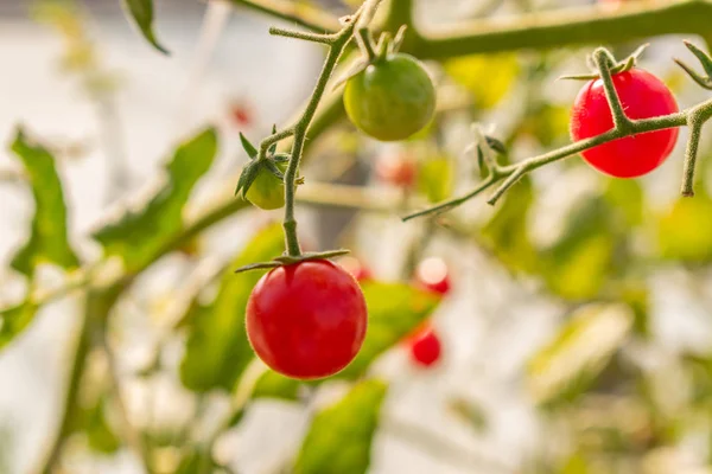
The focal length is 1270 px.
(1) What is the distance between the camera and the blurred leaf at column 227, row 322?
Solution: about 40.8 cm
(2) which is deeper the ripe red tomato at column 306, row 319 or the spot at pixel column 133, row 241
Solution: the spot at pixel column 133, row 241
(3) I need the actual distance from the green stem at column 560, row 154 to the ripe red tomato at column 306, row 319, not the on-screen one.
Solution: about 6.2 cm
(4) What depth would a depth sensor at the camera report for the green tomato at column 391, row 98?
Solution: about 26.9 cm
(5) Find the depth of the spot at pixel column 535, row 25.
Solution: about 34.7 cm
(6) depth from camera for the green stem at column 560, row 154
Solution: about 24.8 cm
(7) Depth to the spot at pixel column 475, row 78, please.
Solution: about 54.8 cm
